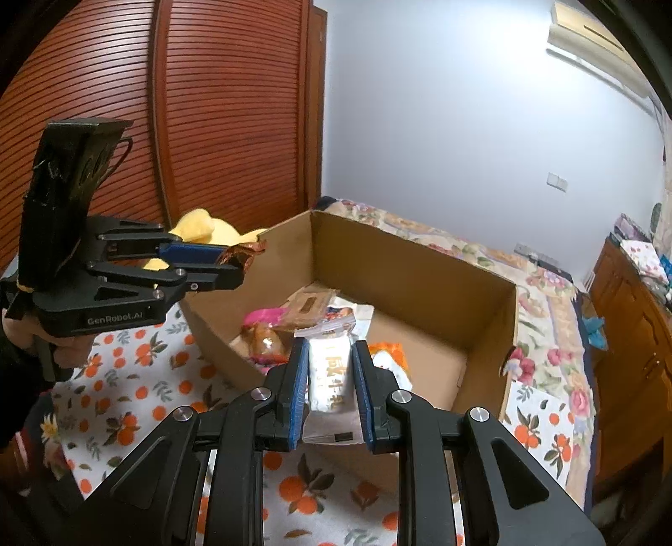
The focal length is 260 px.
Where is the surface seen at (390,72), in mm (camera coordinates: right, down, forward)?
(455, -1530, 1434)

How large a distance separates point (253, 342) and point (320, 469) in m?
0.164

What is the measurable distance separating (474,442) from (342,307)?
30.3 centimetres

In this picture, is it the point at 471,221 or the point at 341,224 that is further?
the point at 471,221

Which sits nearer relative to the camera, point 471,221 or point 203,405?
point 203,405

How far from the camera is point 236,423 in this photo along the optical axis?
2.52 inches

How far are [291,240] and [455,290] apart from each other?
22.8 cm

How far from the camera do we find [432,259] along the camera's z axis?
29.5 cm

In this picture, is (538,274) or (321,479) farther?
(538,274)

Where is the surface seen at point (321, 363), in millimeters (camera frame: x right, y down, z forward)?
(-4, 40, 119)

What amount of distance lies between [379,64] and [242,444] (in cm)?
219.7

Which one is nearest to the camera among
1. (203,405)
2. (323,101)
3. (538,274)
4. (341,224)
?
(203,405)

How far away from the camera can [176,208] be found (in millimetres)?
727

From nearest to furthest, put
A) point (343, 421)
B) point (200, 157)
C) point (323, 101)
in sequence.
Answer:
point (343, 421) → point (200, 157) → point (323, 101)

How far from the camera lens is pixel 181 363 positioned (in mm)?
283

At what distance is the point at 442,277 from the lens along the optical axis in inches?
11.66

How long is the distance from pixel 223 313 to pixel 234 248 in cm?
13.2

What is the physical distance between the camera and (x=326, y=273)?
1.341ft

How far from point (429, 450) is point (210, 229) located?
0.709 meters

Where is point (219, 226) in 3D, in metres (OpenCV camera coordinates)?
(-0.320, -0.153, 0.694)

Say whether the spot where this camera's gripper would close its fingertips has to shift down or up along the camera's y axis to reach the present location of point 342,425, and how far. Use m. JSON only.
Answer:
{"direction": "down", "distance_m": 0.031}

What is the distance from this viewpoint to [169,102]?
0.535 metres

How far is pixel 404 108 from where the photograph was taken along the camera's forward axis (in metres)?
1.554

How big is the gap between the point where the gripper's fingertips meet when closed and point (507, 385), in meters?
0.133

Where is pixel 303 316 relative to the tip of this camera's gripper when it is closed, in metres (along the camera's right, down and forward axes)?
(-0.033, 0.009, 0.179)

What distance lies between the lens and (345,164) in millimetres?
2078

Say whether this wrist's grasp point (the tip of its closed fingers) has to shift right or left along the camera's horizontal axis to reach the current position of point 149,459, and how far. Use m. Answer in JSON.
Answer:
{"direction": "left", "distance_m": 0.051}
